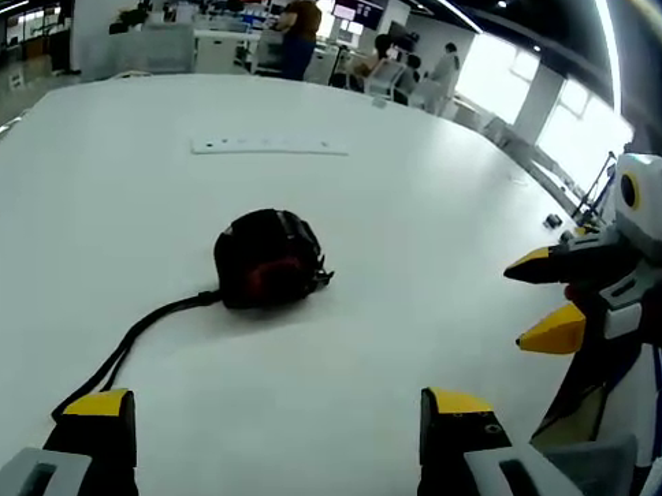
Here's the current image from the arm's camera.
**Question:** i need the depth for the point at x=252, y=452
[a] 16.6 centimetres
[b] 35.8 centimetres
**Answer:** [a] 16.6 centimetres

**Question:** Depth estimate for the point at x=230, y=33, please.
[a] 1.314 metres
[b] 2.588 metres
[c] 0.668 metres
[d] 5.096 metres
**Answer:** [b] 2.588 metres

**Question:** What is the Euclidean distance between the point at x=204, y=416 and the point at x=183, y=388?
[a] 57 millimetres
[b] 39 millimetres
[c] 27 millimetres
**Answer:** [c] 27 millimetres

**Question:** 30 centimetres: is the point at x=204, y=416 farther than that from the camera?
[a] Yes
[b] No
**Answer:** [b] No

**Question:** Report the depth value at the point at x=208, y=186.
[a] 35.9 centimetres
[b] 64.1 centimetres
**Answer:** [a] 35.9 centimetres

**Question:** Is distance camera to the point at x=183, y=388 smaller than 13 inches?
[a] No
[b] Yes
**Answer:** [b] Yes

